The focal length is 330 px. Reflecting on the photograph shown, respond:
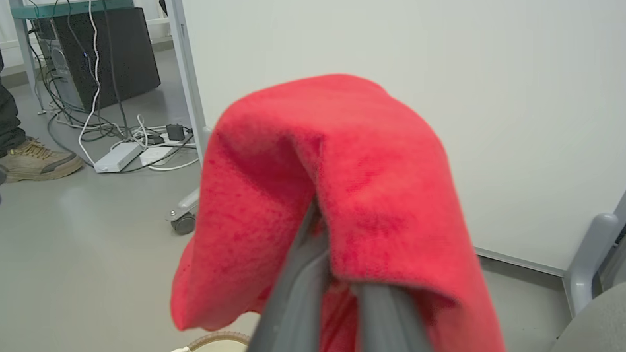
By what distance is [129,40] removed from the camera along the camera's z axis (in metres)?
1.835

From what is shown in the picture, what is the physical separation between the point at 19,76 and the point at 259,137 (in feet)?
8.915

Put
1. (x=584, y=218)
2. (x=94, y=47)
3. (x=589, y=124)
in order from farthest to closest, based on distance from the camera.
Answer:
(x=94, y=47) → (x=584, y=218) → (x=589, y=124)

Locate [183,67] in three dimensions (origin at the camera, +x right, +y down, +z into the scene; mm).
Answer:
(-322, -272, 838)

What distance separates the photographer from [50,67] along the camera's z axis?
1.581 metres

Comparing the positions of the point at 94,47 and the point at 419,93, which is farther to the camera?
the point at 94,47

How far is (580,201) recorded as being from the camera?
0.549m

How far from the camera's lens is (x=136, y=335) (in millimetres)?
648

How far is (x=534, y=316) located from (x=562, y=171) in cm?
31.7

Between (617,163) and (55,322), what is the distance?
1111 millimetres

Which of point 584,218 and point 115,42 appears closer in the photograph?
point 584,218

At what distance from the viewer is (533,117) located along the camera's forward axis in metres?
0.524

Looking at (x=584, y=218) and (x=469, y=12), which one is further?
(x=584, y=218)

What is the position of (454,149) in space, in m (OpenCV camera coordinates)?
(0.279, -0.053, 0.616)

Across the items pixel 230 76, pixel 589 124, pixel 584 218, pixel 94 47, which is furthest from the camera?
pixel 94 47

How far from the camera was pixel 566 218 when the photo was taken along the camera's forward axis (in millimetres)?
577

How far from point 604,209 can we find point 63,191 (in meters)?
1.460

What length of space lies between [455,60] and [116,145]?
133.4 centimetres

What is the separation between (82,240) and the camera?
35.14 inches

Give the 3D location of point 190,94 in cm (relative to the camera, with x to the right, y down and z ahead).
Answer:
(-32.0, -21.3, 87.8)

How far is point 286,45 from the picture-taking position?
2.233ft

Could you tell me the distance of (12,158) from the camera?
116.8cm

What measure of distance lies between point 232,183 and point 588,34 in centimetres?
59.5
